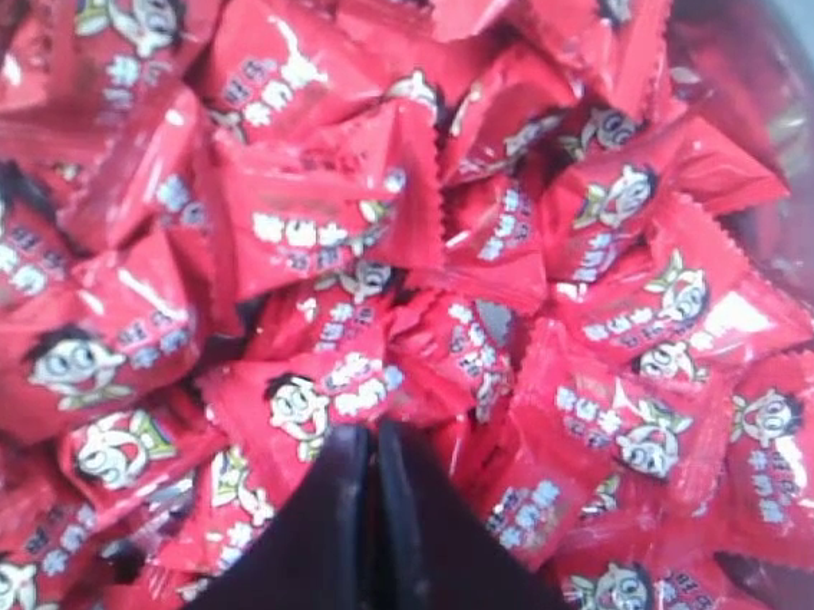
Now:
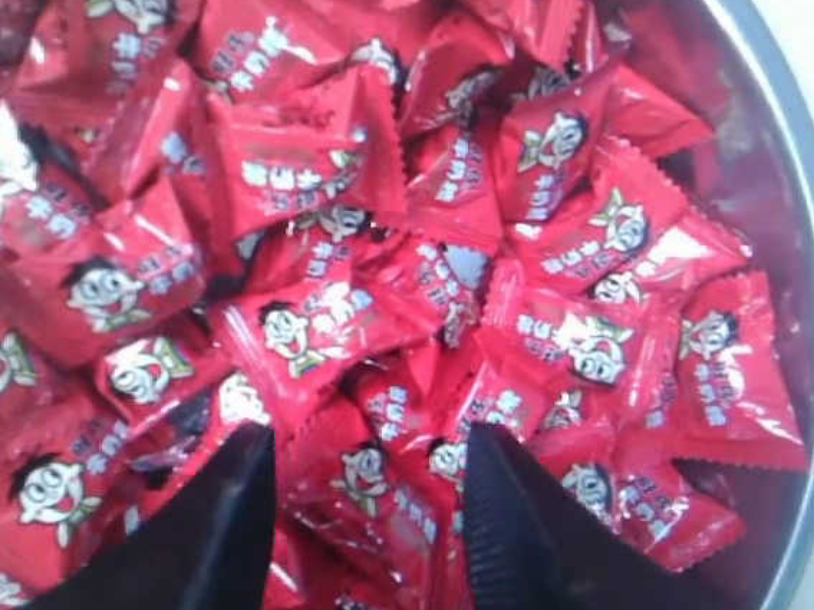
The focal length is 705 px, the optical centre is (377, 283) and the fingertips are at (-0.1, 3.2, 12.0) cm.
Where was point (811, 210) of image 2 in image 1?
out of view
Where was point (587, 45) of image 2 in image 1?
[656, 88]
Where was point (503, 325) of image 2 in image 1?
[541, 399]
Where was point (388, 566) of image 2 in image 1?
out of view
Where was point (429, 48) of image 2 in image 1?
[486, 86]
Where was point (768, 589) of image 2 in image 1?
out of view
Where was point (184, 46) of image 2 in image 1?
[192, 72]
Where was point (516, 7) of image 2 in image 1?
[592, 45]
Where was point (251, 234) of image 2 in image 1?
[259, 295]
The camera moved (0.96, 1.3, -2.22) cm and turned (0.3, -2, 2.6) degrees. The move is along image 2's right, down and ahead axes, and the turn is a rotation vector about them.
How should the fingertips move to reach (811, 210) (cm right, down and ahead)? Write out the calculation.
Same point in image 1: out of view, so can't triangulate
Depth ≈ 15.4 cm
Right of the camera = (x − centre x) × depth ÷ focal length = (811 − 377) × 15.4 ÷ 705 = 9.5 cm
Down from the camera = (y − centre y) × depth ÷ focal length = (210 − 283) × 15.4 ÷ 705 = -1.6 cm
From the fingertips = (right, down, depth) − fingertips = (9.5, -1.6, 15.4) − (-0.1, 3.2, 12.0) = (9.6, -4.8, 3.4) cm
If I closed now, would that point be between the fingertips? no
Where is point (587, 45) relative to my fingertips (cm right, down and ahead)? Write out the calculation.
Same point in image 1: (656, 88)
Lens distortion: small
Without the rotation = (656, 88) rotated by (-0.3, 2, -2.6) degrees = (675, 76)
Parallax in x = 675 − 587 = 88 px
Pixels from centre = 675 − 377 = 298 px
Depth = (focal length × move right − pixels from centre × move ahead) ÷ parallax = (705 × 0.96 − 298 × (-2.22)) ÷ 88 = (676.8 − (-661.56)) ÷ 88 = 1338.36 ÷ 88 = 15.2 cm
Right of the camera = (x − centre x) × depth ÷ focal length = (587 − 377) × 15.2 ÷ 705 = 4.5 cm
Down from the camera = (y − centre y) × depth ÷ focal length = (45 − 283) × 15.2 ÷ 705 = -5.1 cm
From the fingertips = (right, down, depth) − fingertips = (4.5, -5.1, 15.2) − (-0.1, 3.2, 12.0) = (4.6, -8.3, 3.2) cm
If I closed now, would that point be between the fingertips? no
